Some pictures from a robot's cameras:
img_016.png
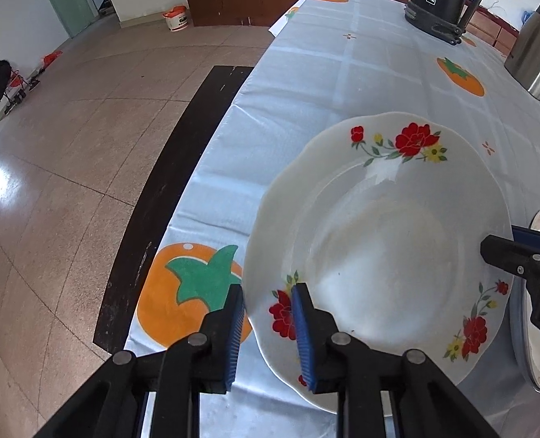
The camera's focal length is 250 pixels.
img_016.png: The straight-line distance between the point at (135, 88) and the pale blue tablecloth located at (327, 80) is 201.2 centimetres.
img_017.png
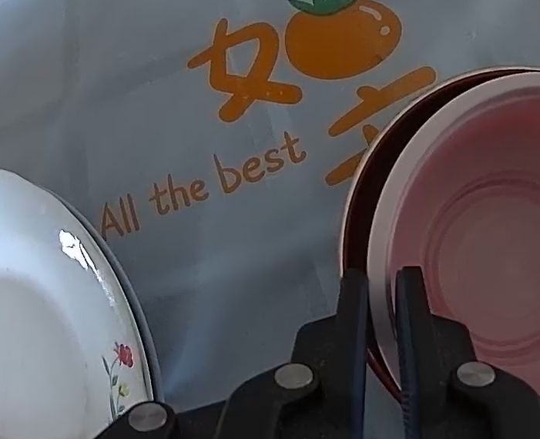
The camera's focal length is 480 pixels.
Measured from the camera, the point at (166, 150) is 22.0 centimetres away.
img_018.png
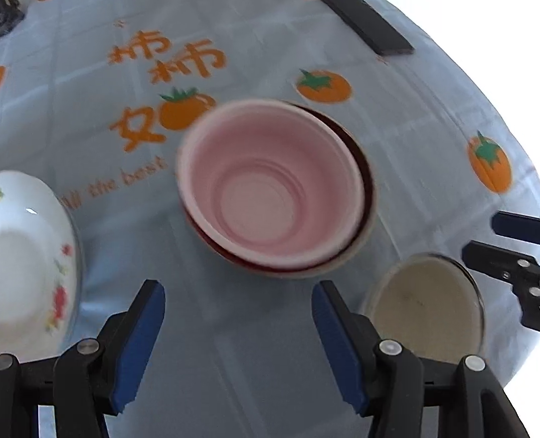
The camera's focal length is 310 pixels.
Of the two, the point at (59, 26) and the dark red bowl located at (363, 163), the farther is the point at (59, 26).
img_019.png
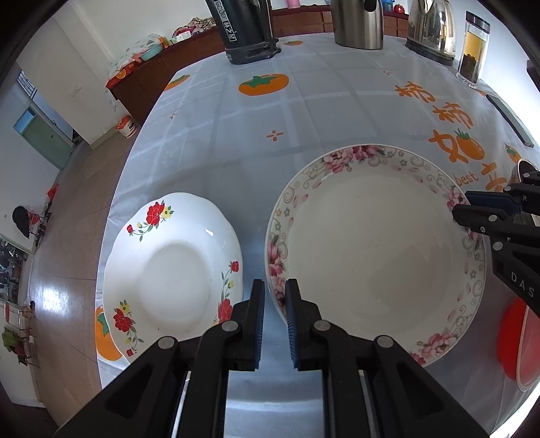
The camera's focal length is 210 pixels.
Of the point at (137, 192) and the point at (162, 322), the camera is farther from the point at (137, 192).
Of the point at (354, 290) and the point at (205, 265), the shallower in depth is the point at (354, 290).
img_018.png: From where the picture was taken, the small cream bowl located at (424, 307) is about 22.4 centimetres away.
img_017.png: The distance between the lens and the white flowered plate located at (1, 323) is 20.1 centimetres.
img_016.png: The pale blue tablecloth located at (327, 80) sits 23.7 centimetres from the camera.
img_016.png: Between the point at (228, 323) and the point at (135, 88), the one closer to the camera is the point at (228, 323).
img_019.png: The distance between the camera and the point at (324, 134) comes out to 21.7 centimetres.
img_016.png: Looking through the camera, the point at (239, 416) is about 12.4 centimetres away.
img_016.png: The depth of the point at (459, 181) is 12.1 centimetres.
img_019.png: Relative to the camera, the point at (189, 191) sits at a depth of 22.7 centimetres.
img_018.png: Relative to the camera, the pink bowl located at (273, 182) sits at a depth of 23.7 centimetres.
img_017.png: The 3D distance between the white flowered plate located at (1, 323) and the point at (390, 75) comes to 22.4 centimetres.
